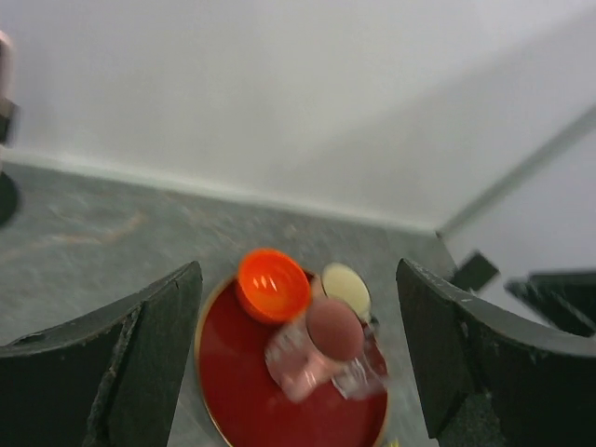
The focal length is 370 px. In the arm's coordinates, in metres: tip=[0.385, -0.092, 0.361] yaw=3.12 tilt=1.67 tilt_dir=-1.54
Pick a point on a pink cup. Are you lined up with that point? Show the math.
Pink cup: at (313, 346)
Going straight down, the gripper lands: below the picture
Gap right in the picture ≈ 0.140 m
Gap up in the picture ≈ 0.105 m
Picture right, in the arm's axes = (cos(yaw), sin(yaw)) = (cos(3.12), sin(3.12)) = (-1.000, 0.022)
Picture up, in the arm's axes = (-sin(yaw), cos(yaw)) = (-0.022, -1.000)
Move = gap right · picture right + gap up · picture up = 0.140 · (-1.000, 0.022) + 0.105 · (-0.022, -1.000) = (-0.142, -0.102) m
Goal = tip + move = (0.385, -0.092) + (-0.142, -0.102) = (0.243, -0.194) m
Length of the move = √((-0.142)² + (-0.102)²) = 0.175 m
Lined up (within 0.02 m)? 0.175 ≥ 0.02, so no
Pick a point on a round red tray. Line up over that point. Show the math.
Round red tray: at (251, 413)
Going straight down, the gripper lands: below the picture
Gap right in the picture ≈ 0.119 m
Gap up in the picture ≈ 0.064 m
Picture right, in the arm's axes = (cos(yaw), sin(yaw)) = (cos(3.12), sin(3.12)) = (-1.000, 0.022)
Picture up, in the arm's axes = (-sin(yaw), cos(yaw)) = (-0.022, -1.000)
Move = gap right · picture right + gap up · picture up = 0.119 · (-1.000, 0.022) + 0.064 · (-0.022, -1.000) = (-0.120, -0.061) m
Goal = tip + move = (0.385, -0.092) + (-0.120, -0.061) = (0.265, -0.153) m
Length of the move = √((-0.120)² + (-0.061)²) = 0.135 m
Lined up to begin with (within 0.02 m)? 0.135 ≥ 0.02, so no
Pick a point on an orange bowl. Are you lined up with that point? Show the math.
Orange bowl: at (272, 288)
Going straight down, the gripper lands: below the picture
Gap right in the picture ≈ 0.119 m
Gap up in the picture ≈ 0.230 m
Picture right, in the arm's axes = (cos(yaw), sin(yaw)) = (cos(3.12), sin(3.12)) = (-1.000, 0.022)
Picture up, in the arm's axes = (-sin(yaw), cos(yaw)) = (-0.022, -1.000)
Move = gap right · picture right + gap up · picture up = 0.119 · (-1.000, 0.022) + 0.230 · (-0.022, -1.000) = (-0.124, -0.227) m
Goal = tip + move = (0.385, -0.092) + (-0.124, -0.227) = (0.261, -0.319) m
Length of the move = √((-0.124)² + (-0.227)²) = 0.259 m
Lined up (within 0.02 m)? 0.259 ≥ 0.02, so no
